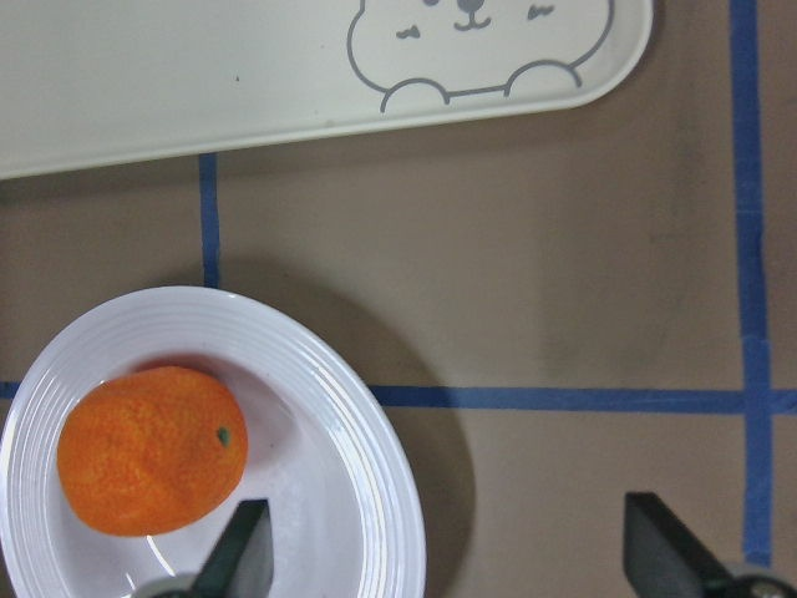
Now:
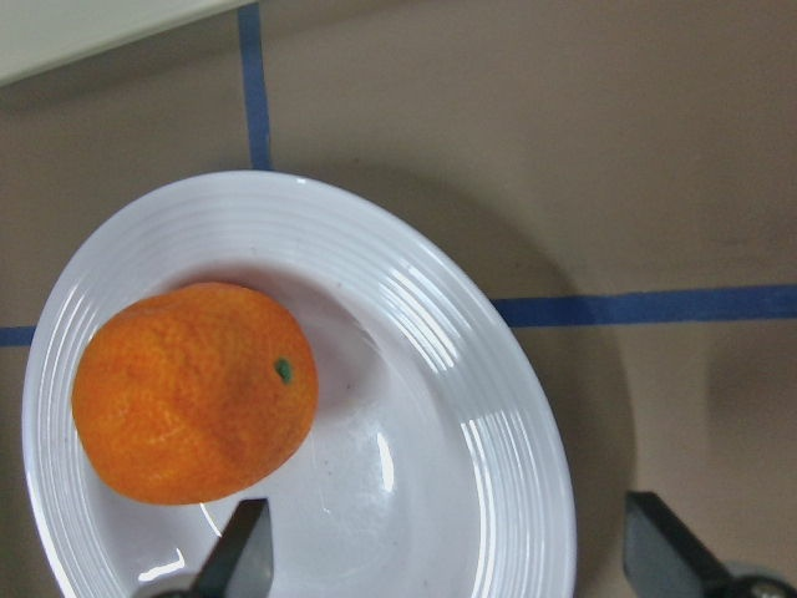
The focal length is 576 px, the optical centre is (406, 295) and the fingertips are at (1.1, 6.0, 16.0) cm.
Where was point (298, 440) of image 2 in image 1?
[231, 488]
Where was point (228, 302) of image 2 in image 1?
[184, 386]
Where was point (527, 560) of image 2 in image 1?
[392, 577]
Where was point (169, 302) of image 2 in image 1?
[139, 385]
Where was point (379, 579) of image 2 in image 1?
[289, 593]
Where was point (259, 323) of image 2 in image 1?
[207, 402]
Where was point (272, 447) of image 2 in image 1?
[212, 494]
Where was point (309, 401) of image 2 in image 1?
[241, 459]
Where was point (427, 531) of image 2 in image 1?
[326, 557]
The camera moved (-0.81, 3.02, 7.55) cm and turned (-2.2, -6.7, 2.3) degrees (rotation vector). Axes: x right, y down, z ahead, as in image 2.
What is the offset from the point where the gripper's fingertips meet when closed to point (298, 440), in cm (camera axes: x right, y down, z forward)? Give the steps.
In image 1: (231, 488)
Lens distortion: small
Corrected for the turn = (231, 488) rotated by (2.2, 6.7, -2.3) degrees = (311, 464)
Parallax in y = 464 - 440 = 24 px
Pixels from centre = 464 - 295 = 169 px
Depth = (focal length · move down - pixels from centre · move ahead) / parallax = (576 · 3.02 - 169 · 7.55) / 24 = (1739.52 - 1275.95) / 24 = 463.57 / 24 = 19.3 cm
Right of the camera = (x - centre x) · depth / focal length = (298 - 406) · 19.3 / 576 = -3.6 cm
Down from the camera = (y - centre y) · depth / focal length = (440 - 295) · 19.3 / 576 = 4.9 cm
From the fingertips = (right, down, depth) - fingertips = (-3.6, 4.9, 19.3) - (1.1, 6.0, 16.0) = (-4.7, -1.1, 3.3) cm
Between the fingers? no
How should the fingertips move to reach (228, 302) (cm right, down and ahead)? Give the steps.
In image 1: (184, 386)
Lens distortion: small
Corrected for the turn = (184, 386) rotated by (2.2, 6.7, -2.3) degrees = (262, 368)
Parallax in y = 368 - 302 = 66 px
Pixels from centre = 368 - 295 = 73 px
Depth = (focal length · move down - pixels from centre · move ahead) / parallax = (576 · 3.02 - 73 · 7.55) / 66 = (1739.52 - 551.15) / 66 = 1188.37 / 66 = 18.0 cm
Right of the camera = (x - centre x) · depth / focal length = (228 - 406) · 18.0 / 576 = -5.6 cm
Down from the camera = (y - centre y) · depth / focal length = (302 - 295) · 18.0 / 576 = 0.2 cm
From the fingertips = (right, down, depth) - fingertips = (-5.6, 0.2, 18.0) - (1.1, 6.0, 16.0) = (-6.7, -5.8, 2.0) cm
Between the fingers? no
